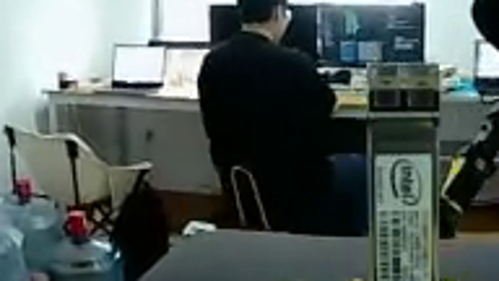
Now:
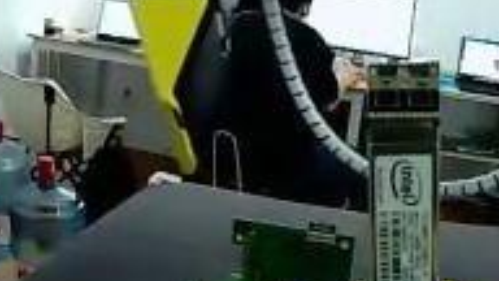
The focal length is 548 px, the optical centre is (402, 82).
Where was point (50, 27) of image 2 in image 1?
[64, 80]
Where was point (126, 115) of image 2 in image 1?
[151, 160]
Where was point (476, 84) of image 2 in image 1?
[495, 86]
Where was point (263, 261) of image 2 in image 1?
out of view
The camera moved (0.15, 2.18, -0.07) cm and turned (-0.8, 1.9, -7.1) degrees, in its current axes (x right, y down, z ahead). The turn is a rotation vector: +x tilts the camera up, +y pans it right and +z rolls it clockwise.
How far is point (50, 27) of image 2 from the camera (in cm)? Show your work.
In image 1: (64, 80)
Lens distortion: too large to triangulate
Depth by eye ≈ 244.5 cm
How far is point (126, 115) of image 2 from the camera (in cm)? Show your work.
In image 1: (151, 160)
Lens distortion: too large to triangulate
Depth by eye ≈ 305.7 cm
